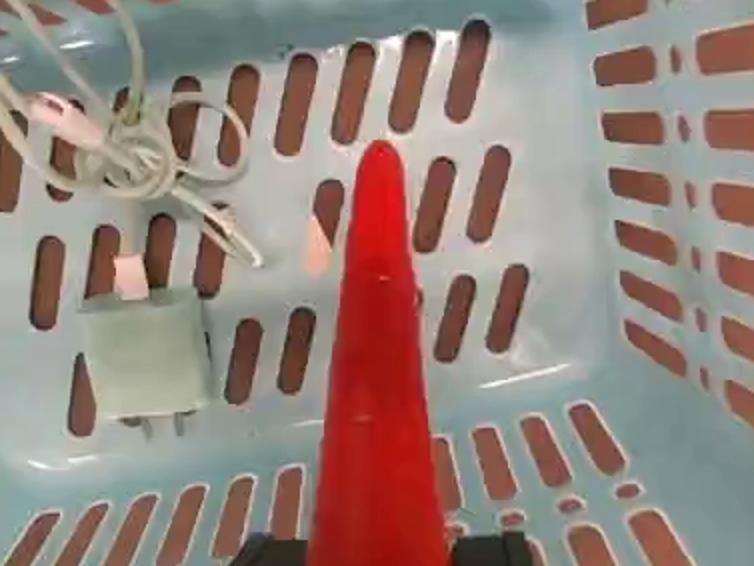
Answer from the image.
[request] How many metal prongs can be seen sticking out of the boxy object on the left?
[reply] Two metal prongs can be seen.
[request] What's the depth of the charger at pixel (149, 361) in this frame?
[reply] 28.4 cm.
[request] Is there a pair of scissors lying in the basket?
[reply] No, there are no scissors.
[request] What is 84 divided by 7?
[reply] 84 divided by 7 is 12.
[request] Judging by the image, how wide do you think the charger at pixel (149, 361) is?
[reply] 4.4 cm.
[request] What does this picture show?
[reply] It shows a light blue slotted plastic basket holding a pale plug adapter and a bundled white cable, with a long red tapered object reaching in from the bottom edge.
